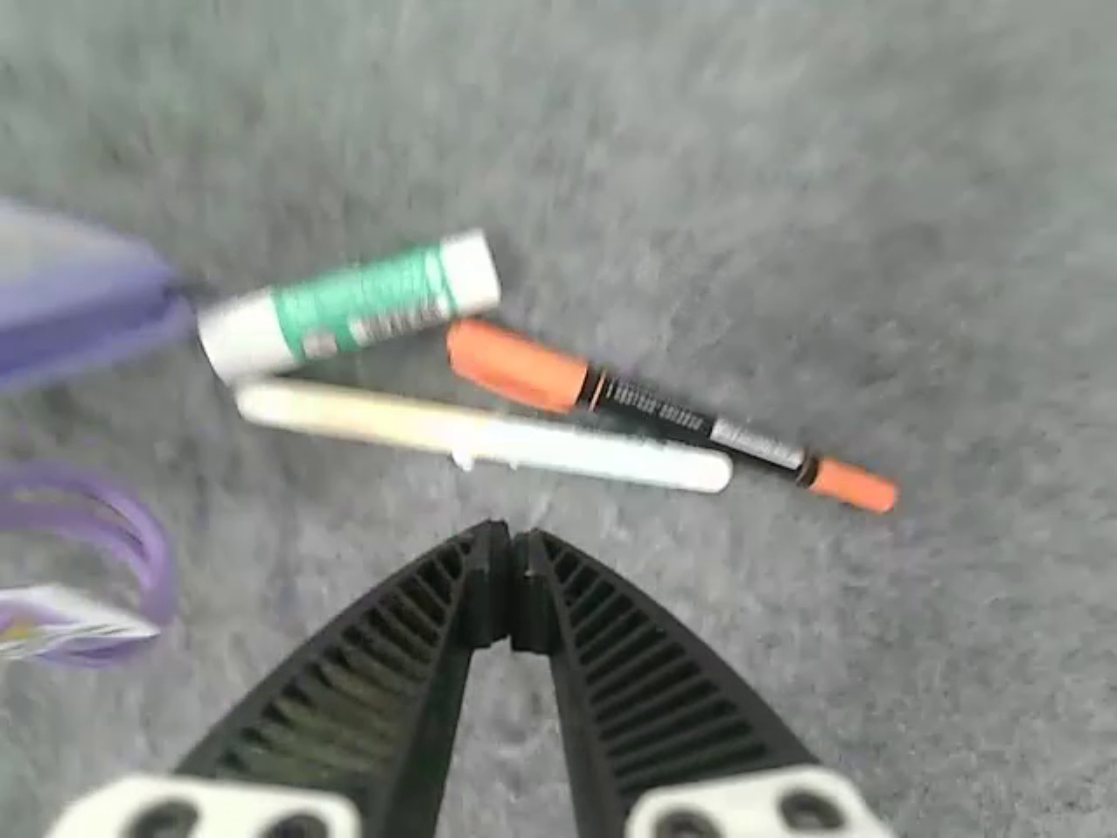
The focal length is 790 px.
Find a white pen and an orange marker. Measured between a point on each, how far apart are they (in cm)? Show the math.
White pen: at (491, 439), depth ≈ 23.4 cm
Orange marker: at (672, 418), depth ≈ 23.6 cm
Difference across the image ≈ 5.4 cm
Depth difference = 23.6 − 23.4 = 0.2 cm
Straight-line distance = √(difference across the image² + depth difference²) = √(5.4² + 0.2²) = 5.4 cm
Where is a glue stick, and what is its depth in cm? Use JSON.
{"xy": [351, 306], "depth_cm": 21.9}
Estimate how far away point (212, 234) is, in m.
0.23
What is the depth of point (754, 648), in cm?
24.4
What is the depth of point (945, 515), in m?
0.24
